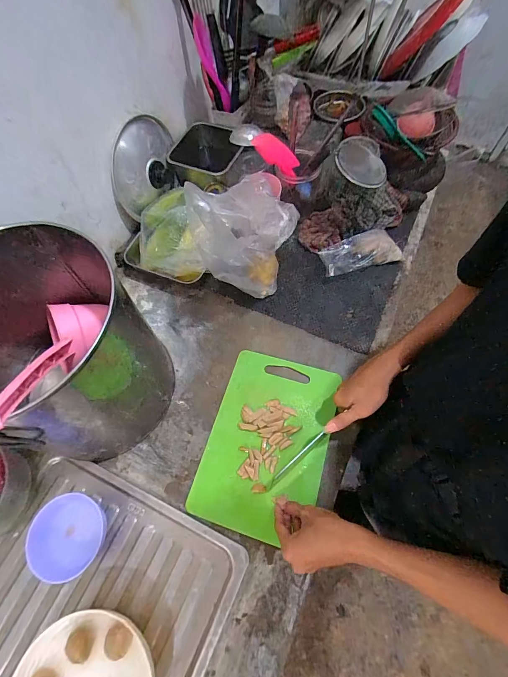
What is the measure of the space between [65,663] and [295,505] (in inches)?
14.67

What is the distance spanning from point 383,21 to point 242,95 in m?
0.445

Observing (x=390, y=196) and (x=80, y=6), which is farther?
(x=390, y=196)

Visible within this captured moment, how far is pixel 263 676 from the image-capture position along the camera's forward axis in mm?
436

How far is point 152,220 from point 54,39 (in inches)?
11.70

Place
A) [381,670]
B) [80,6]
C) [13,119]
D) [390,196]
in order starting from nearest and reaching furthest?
[13,119] < [80,6] < [390,196] < [381,670]

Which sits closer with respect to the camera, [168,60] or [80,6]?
[80,6]

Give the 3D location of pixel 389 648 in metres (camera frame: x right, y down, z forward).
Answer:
(0.433, 0.990, 1.022)

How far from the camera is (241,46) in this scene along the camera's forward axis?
69.3 centimetres

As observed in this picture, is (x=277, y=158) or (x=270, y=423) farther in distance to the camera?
(x=277, y=158)

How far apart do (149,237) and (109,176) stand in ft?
0.438

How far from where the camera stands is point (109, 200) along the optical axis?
64.9 centimetres

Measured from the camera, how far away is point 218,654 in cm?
44.5

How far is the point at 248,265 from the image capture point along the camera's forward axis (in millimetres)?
617

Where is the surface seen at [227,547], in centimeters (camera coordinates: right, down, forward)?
(-4.2, 32.6, 49.9)

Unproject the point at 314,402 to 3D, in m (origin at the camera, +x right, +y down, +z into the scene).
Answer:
(0.111, 0.116, 0.583)

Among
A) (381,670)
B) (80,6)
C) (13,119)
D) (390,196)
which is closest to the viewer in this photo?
(13,119)

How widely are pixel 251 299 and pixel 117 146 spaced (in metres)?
0.398

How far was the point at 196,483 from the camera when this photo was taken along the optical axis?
0.531m

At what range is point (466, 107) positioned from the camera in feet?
4.704

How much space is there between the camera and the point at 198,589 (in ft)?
1.571

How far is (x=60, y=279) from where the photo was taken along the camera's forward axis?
52.0 cm

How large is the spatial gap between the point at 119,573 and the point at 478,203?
7.392 feet
